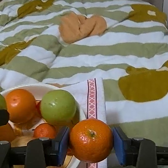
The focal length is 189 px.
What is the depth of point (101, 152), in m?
0.122
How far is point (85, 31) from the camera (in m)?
0.813
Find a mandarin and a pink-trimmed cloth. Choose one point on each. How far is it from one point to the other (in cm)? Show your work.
Mandarin: at (91, 140), depth ≈ 12.3 cm
Pink-trimmed cloth: at (94, 94), depth ≈ 35.3 cm
Offset across the image ≈ 2.3 cm
Depth offset = 35.3 - 12.3 = 23.0 cm
Distance = √(offset across the image² + depth offset²) = √(2.3² + 23.0²) = 23.1 cm
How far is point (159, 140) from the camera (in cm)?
41.7
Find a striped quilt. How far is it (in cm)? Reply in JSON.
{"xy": [36, 52], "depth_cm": 69.2}
